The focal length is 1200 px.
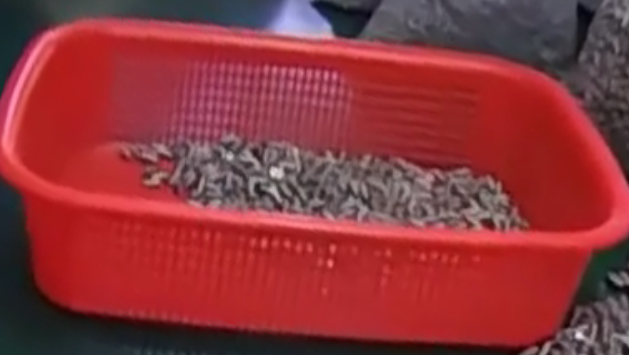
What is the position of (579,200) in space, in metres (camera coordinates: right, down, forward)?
(0.134, 0.012, 0.607)

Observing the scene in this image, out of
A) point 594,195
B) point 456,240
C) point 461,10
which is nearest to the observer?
point 456,240

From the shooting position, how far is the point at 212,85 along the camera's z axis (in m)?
0.664

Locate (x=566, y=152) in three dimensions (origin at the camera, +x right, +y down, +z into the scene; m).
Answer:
(0.129, -0.013, 0.613)

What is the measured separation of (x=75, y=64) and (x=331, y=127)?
0.490ft

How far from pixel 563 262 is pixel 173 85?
0.253 meters

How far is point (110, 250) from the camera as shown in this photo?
0.492 meters

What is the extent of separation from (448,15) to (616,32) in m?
0.131

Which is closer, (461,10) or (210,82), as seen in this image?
(210,82)

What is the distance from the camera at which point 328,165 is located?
2.135 feet

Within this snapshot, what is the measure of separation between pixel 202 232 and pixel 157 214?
0.022 meters

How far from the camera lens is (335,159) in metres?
0.660

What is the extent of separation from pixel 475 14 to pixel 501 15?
0.065 feet

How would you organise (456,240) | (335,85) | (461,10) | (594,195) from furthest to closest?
(461,10) → (335,85) → (594,195) → (456,240)

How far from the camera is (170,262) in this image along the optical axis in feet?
1.651

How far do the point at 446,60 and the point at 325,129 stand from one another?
7.8cm

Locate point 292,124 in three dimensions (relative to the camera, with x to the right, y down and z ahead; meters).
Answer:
(-0.013, -0.030, 0.677)

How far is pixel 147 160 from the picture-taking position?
0.646 meters

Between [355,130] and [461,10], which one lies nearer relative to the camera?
[355,130]

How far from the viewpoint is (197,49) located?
655 mm

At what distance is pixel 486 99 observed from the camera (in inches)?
25.57

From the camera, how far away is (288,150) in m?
0.653
